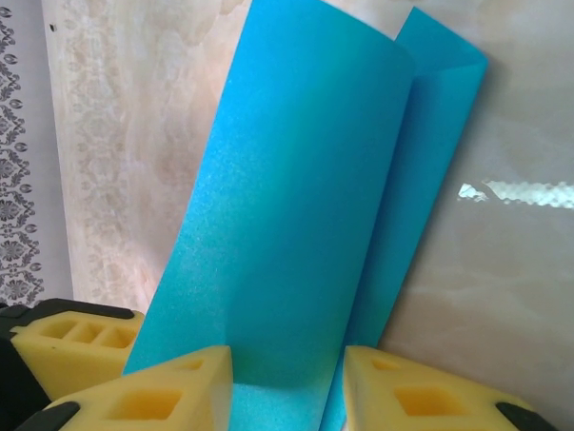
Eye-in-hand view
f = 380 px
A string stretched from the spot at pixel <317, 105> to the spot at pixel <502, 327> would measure 0.056m.
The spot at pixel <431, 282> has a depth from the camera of 0.082m.
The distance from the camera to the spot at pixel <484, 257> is 0.072m.
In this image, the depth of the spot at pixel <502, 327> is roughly 0.071m.
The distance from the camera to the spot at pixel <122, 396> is 0.066m.
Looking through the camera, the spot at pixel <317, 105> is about 0.073m away.
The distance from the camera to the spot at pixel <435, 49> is 0.072m.
